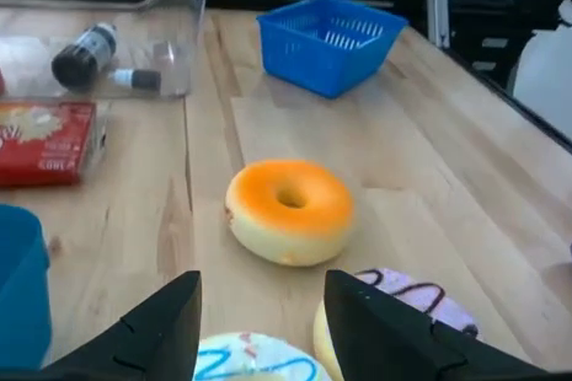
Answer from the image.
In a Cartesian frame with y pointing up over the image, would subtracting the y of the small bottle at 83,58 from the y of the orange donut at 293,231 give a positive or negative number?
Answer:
Negative.
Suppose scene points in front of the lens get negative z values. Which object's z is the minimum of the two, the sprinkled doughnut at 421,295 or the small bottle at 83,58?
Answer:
The small bottle.
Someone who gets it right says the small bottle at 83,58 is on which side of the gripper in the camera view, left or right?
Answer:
Left.
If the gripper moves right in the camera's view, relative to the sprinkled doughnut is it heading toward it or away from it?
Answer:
Toward it.
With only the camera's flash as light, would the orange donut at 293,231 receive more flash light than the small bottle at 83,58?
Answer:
Yes.
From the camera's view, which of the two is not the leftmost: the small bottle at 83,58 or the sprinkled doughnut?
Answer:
The sprinkled doughnut.
